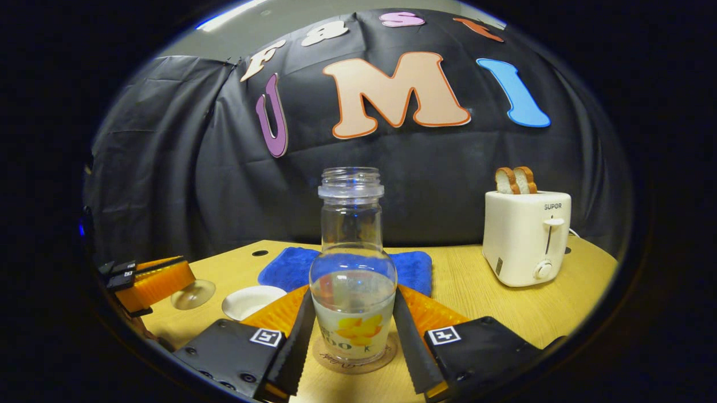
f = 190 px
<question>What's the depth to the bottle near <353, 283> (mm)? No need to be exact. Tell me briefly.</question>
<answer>Estimated at 97 millimeters.</answer>
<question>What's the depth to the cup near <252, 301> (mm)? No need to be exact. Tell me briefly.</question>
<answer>Estimated at 169 millimeters.</answer>
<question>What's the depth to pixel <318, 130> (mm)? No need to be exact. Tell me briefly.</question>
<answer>Estimated at 513 millimeters.</answer>
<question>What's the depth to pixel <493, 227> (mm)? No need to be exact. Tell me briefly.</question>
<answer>Estimated at 288 millimeters.</answer>
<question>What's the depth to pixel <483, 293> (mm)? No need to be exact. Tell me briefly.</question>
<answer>Estimated at 208 millimeters.</answer>
